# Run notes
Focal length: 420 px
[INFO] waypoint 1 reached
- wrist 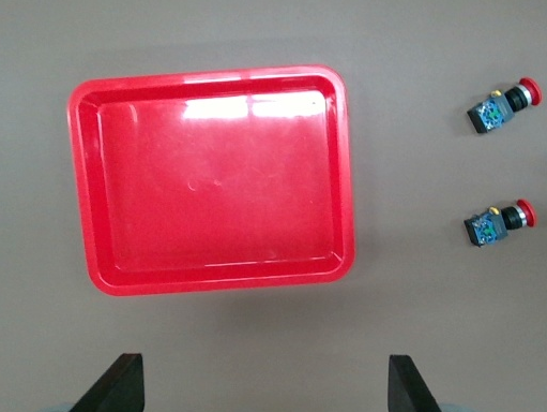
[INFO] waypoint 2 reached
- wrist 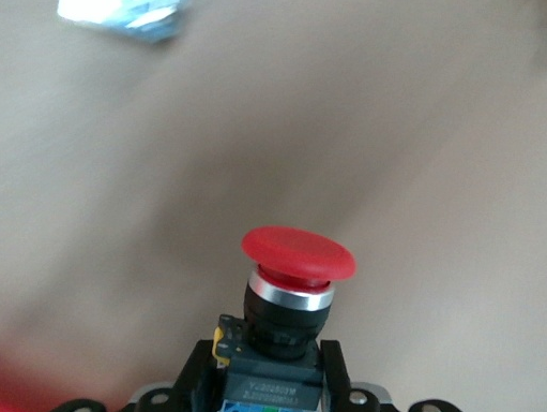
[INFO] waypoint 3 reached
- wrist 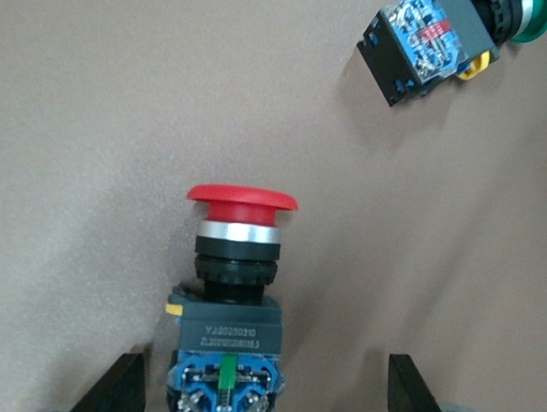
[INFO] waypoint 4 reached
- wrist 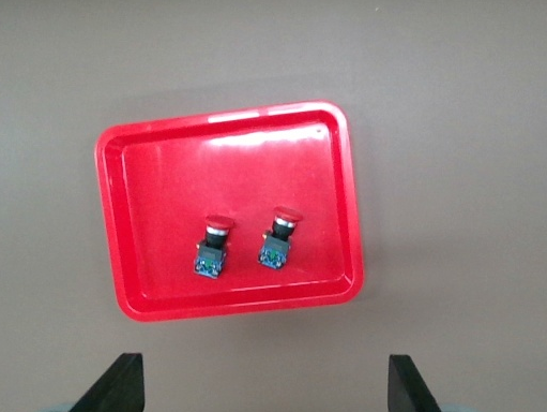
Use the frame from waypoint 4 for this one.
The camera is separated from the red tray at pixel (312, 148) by 556 millimeters.
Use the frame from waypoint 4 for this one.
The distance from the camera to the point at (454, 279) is 553 millimeters.
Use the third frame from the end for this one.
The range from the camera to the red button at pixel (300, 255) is 120 millimeters.
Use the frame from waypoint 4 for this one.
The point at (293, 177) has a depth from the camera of 562 millimeters.
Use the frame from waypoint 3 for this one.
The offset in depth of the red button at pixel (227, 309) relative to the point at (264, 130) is -33 millimeters.
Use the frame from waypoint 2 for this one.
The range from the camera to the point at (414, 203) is 238 millimeters.
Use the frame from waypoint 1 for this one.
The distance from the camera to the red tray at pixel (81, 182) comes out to 513 millimeters.
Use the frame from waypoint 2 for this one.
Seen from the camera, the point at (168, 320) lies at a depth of 222 millimeters.
